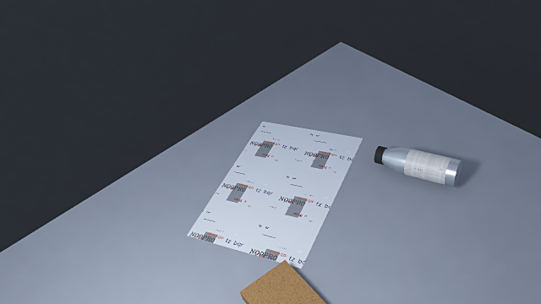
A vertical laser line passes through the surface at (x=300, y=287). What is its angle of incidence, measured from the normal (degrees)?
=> about 0°
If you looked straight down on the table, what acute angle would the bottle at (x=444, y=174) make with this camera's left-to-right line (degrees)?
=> about 30°
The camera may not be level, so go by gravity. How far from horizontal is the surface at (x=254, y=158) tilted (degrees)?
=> about 0°
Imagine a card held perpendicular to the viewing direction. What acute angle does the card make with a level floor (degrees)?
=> about 47°
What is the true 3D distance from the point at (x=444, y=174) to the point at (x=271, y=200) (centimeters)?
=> about 28.6 cm
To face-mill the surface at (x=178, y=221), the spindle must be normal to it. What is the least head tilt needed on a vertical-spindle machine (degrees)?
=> about 0°
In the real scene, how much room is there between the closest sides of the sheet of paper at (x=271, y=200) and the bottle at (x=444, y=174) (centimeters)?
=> about 4.5 cm
